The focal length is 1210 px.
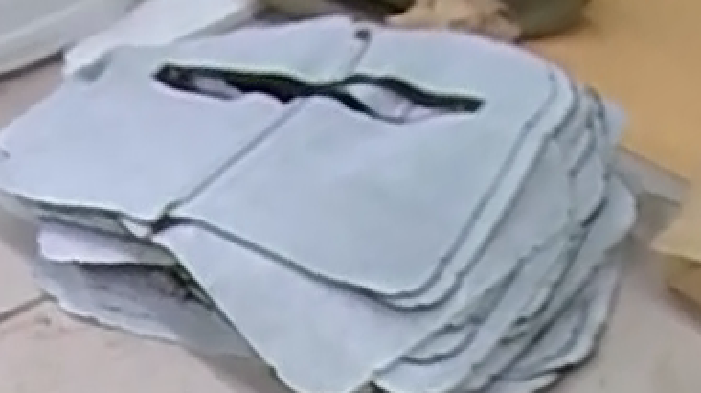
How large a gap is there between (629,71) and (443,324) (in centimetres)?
27.6

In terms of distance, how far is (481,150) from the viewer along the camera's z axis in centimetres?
42.4

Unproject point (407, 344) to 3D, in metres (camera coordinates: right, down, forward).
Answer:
(0.018, 0.048, 0.392)

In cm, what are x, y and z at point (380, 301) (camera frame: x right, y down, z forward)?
(1.0, 3.4, 39.4)

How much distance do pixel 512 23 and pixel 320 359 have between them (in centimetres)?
25.8

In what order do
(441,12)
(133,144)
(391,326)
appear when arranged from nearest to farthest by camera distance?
(391,326)
(133,144)
(441,12)

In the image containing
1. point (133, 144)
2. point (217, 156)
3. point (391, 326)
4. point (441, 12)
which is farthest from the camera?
point (441, 12)

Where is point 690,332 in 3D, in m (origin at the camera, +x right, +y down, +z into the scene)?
(0.116, 0.047, 0.416)

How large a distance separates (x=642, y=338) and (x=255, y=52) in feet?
0.671

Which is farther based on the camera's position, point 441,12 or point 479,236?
point 441,12

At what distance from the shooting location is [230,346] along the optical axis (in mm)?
431

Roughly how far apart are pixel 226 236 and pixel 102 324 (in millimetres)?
72

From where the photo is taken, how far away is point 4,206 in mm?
481

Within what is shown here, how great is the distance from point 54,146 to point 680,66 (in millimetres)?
329

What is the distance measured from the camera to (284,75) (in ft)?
1.690

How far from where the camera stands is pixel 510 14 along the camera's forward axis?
1.924 feet

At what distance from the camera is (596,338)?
1.374 feet

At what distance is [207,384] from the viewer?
16.50 inches

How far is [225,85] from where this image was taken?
51.7 cm

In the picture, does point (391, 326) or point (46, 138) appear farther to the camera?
point (46, 138)

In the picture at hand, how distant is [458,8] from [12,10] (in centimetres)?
21.8

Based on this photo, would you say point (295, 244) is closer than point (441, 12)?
Yes

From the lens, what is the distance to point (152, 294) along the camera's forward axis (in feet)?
1.460
